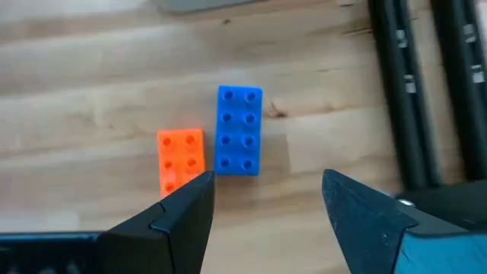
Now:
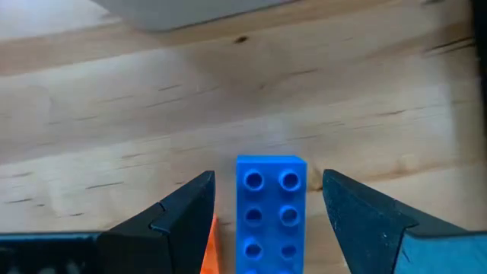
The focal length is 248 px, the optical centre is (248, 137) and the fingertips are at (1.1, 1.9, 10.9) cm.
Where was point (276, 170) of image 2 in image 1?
[243, 91]
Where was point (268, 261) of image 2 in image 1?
[236, 148]
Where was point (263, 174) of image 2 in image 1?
[234, 93]
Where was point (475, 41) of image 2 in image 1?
[372, 30]
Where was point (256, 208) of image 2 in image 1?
[228, 112]
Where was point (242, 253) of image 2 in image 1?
[218, 142]
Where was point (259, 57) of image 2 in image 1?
[238, 32]
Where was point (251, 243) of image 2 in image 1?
[224, 135]
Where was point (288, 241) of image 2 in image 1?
[249, 135]
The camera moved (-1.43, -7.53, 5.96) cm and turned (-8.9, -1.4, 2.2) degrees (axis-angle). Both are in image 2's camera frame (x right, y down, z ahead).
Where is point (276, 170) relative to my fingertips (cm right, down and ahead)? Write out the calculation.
In image 1: (243, 91)
Lens distortion: small
Without the rotation = (243, 91) rotated by (8.9, 1.4, -2.2) degrees = (246, 50)
Disparity in y = 50 − 170 = -120 px
Pixels from centre = 50 − 137 = -87 px
Depth = (focal length × move down − pixels from centre × move ahead) / disparity = (248 × (-7.53) − (-87) × 5.96) / (-120) = (-1867.44 − (-518.52)) / (-120) = -1348.92 / (-120) = 11.2 cm
Right of the camera = (x − centre x) × depth / focal length = (276 − 248) × 11.2 / 248 = 1.3 cm
Down from the camera = (y − centre y) × depth / focal length = (170 − 137) × 11.2 / 248 = 1.5 cm
From the fingertips = (right, down, depth) − fingertips = (1.3, 1.5, 11.2) − (1.1, 1.9, 10.9) = (0.2, -0.4, 0.3) cm
Would the fingertips close on that exact spot? yes
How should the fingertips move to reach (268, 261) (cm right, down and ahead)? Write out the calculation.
In image 1: (236, 148)
Lens distortion: small
Without the rotation = (236, 148) rotated by (8.9, 1.4, -2.2) degrees = (242, 110)
Disparity in y = 110 − 261 = -151 px
Pixels from centre = 110 − 137 = -27 px
Depth = (focal length × move down − pixels from centre × move ahead) / disparity = (248 × (-7.53) − (-27) × 5.96) / (-151) = (-1867.44 − (-160.92)) / (-151) = -1706.52 / (-151) = 11.3 cm
Right of the camera = (x − centre x) × depth / focal length = (268 − 248) × 11.3 / 248 = 0.9 cm
Down from the camera = (y − centre y) × depth / focal length = (261 − 137) × 11.3 / 248 = 5.7 cm
From the fingertips = (right, down, depth) − fingertips = (0.9, 5.7, 11.3) − (1.1, 1.9, 10.9) = (-0.2, 3.8, 0.4) cm
Would the fingertips close on that exact spot? no
